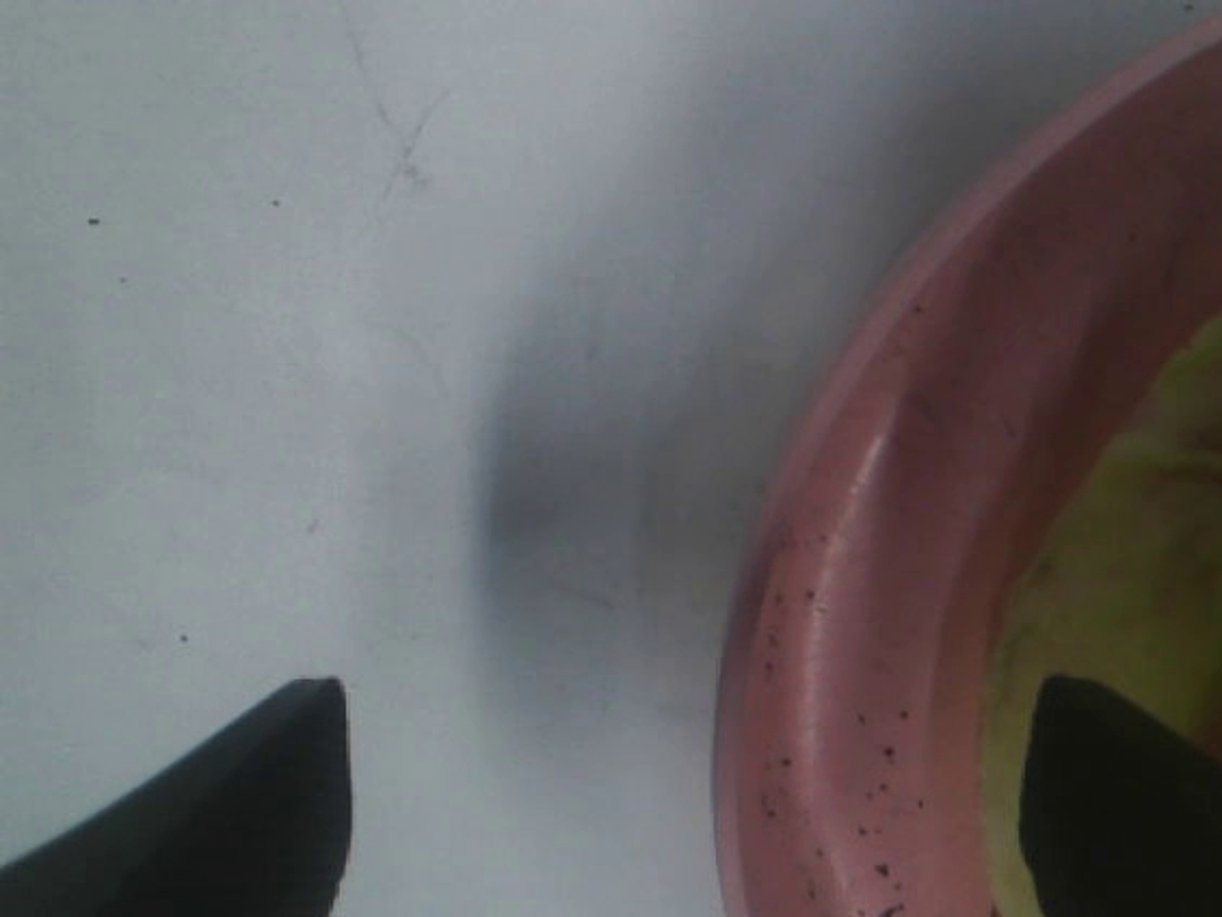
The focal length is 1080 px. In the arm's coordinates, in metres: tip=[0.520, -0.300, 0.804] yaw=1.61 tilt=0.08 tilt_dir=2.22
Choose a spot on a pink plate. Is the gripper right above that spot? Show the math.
Pink plate: pixel (1021, 334)
Where the gripper would land: (663, 569)
Offset right in the image ≈ 0.049 m
Offset up in the image ≈ 0.040 m
Image right, in the arm's axes = (cos(yaw), sin(yaw)) = (cos(1.61), sin(1.61)) = (-0.039, 0.999)
Image up, in the arm's axes = (-sin(yaw), cos(yaw)) = (-0.999, -0.039)
Move = offset right * image right + offset up * image up = 0.049 * (-0.039, 0.999) + 0.040 * (-0.999, -0.039) = (-0.042, 0.047) m
New position = tip + move = (0.520, -0.300) + (-0.042, 0.047) = (0.478, -0.253) m
Length of the move = sqrt((-0.042)^2 + 0.047^2) = 0.063 m
Lined up (within 0.02 m)? 0.063 >= 0.02, so no
